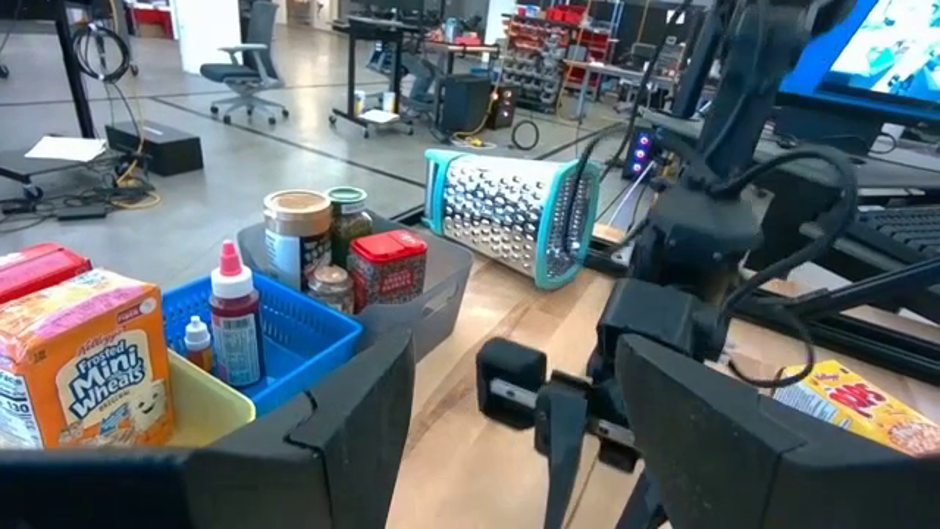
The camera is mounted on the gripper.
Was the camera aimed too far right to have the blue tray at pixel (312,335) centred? Yes
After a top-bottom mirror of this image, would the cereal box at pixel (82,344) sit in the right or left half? Left
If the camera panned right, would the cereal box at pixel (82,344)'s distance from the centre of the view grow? Yes
